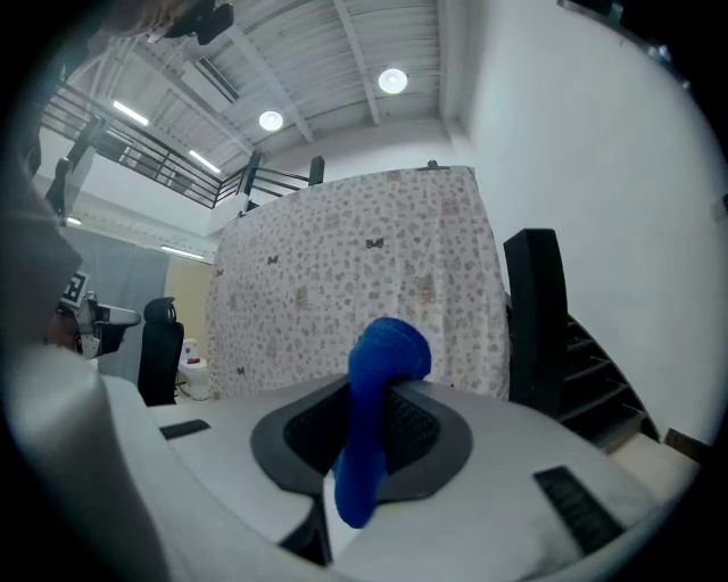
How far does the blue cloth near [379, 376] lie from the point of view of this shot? The camera is 8.7 cm from the blue cloth near [379, 376].
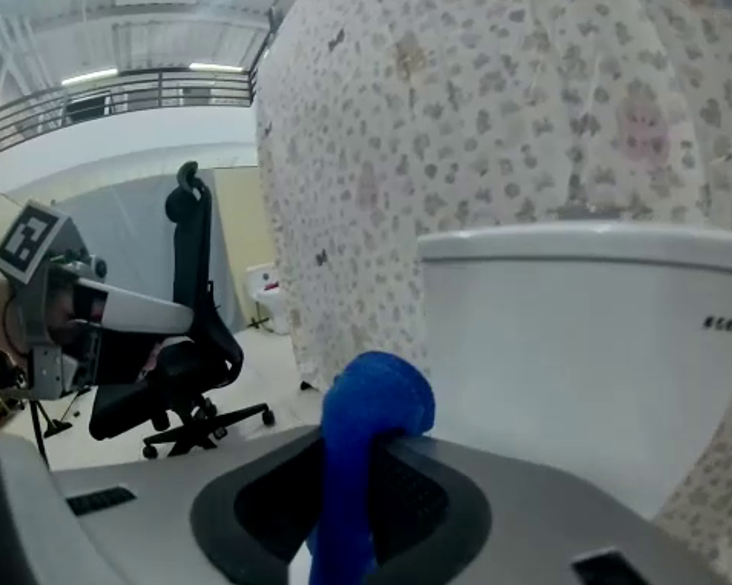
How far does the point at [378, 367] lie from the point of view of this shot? The camera is 9.5 cm from the point at [378, 367].
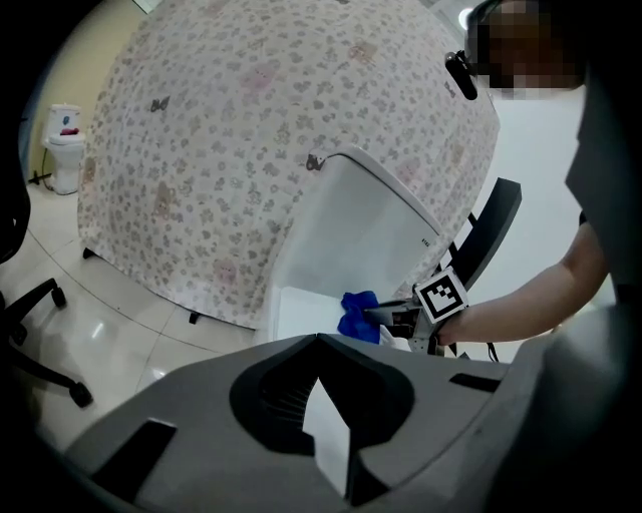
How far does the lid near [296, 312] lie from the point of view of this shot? The camera is 24.9 cm from the lid near [296, 312].
